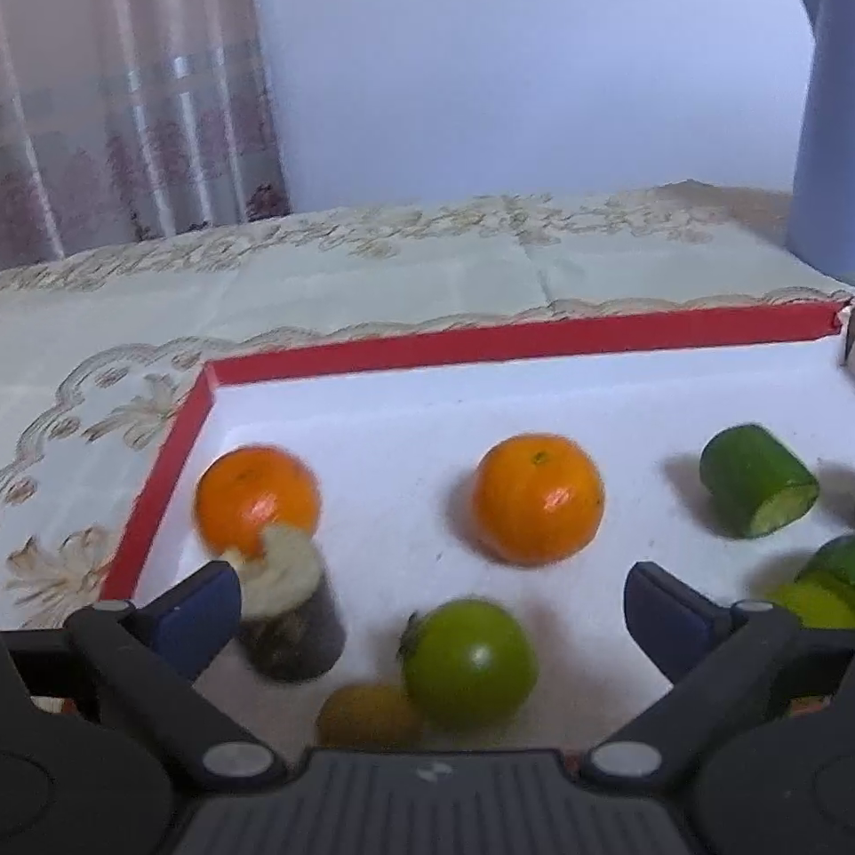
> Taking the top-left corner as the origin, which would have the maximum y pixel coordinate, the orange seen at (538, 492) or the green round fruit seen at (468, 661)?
The green round fruit.
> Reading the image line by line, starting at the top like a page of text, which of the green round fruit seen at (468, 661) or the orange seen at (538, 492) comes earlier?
The orange.
